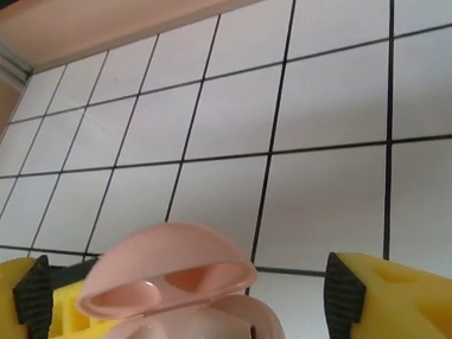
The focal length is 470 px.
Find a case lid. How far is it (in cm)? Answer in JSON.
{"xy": [170, 266], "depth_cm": 11.2}
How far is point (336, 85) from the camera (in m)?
0.405
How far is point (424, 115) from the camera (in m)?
0.340
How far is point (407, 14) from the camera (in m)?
0.398
